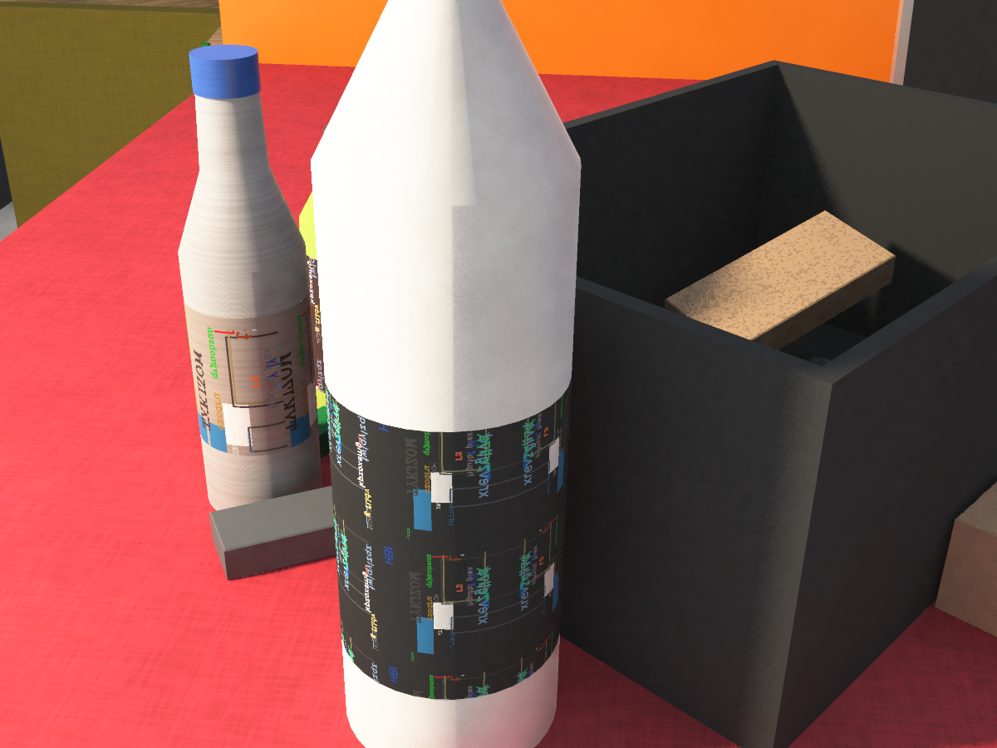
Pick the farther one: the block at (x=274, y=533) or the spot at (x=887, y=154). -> spot at (x=887, y=154)
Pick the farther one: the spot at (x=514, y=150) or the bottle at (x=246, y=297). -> bottle at (x=246, y=297)
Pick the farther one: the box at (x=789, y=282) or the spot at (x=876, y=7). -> spot at (x=876, y=7)
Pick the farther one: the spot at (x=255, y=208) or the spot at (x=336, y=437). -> spot at (x=255, y=208)
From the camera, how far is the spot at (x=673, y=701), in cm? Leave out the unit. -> 49.2
